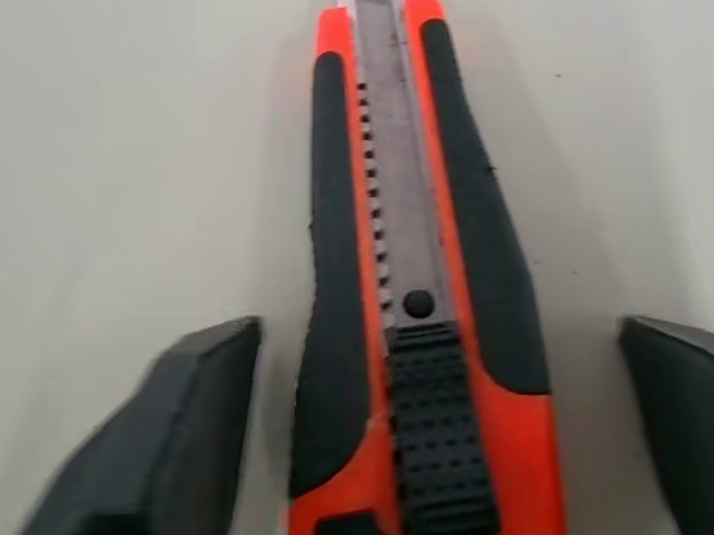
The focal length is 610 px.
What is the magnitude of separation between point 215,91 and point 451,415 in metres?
0.092

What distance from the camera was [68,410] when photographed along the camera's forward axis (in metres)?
0.106

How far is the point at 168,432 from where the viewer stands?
0.221 feet

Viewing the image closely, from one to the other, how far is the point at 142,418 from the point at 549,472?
0.049 metres

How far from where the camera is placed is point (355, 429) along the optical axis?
0.080 m

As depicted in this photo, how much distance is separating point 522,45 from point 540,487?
9.9cm

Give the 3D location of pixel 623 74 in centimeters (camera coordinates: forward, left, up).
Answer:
(12.9, -5.7, 4.1)

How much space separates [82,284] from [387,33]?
8.0 cm

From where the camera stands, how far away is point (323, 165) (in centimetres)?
10.9

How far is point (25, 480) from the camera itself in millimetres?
102

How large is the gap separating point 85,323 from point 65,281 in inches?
0.43

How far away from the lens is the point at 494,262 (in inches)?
3.61

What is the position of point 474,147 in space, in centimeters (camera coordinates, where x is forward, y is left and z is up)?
(10.5, -2.0, 2.1)

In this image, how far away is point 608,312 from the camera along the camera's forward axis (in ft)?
0.332

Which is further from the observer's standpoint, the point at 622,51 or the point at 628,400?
the point at 622,51

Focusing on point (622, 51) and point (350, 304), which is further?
point (622, 51)

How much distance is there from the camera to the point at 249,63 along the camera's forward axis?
0.139 metres

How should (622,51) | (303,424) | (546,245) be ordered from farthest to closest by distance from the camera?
(622,51) > (546,245) > (303,424)

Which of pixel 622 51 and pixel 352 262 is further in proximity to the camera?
pixel 622 51

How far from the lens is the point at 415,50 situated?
120 mm

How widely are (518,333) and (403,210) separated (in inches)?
1.17

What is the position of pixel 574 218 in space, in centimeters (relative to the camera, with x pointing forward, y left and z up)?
(11.1, -4.0, 0.9)

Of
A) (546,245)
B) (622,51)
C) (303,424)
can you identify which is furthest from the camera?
(622,51)
